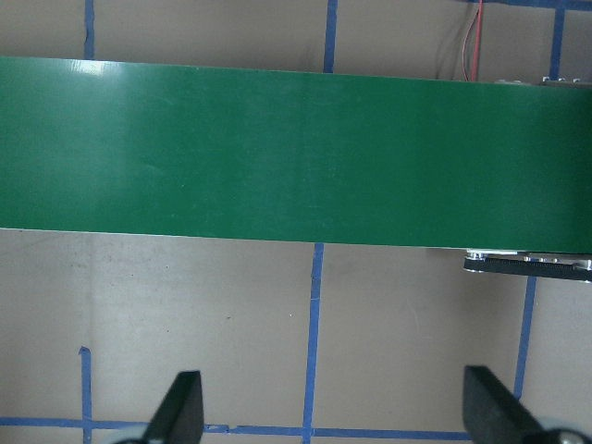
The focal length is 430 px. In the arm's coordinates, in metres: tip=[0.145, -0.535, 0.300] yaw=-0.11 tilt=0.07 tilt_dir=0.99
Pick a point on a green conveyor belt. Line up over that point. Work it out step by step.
Green conveyor belt: at (114, 147)
Where the gripper would land: (301, 261)
Error right in the picture ≈ -0.163 m
Error up in the picture ≈ 0.116 m
Picture right, in the arm's axes = (cos(yaw), sin(yaw)) = (cos(-0.11), sin(-0.11)) = (0.994, -0.110)
Picture up, in the arm's axes = (-sin(yaw), cos(yaw)) = (0.110, 0.994)
Move = error right × picture right + error up × picture up = -0.163 × (0.994, -0.110) + 0.116 × (0.110, 0.994) = (-0.149, 0.133) m
Target = tip + move = (0.145, -0.535) + (-0.149, 0.133) = (-0.004, -0.402) m
Length of the move = √((-0.149)² + 0.133²) = 0.200 m
Lined up before moving (within 0.02 m)? 0.200 ≥ 0.02, so no
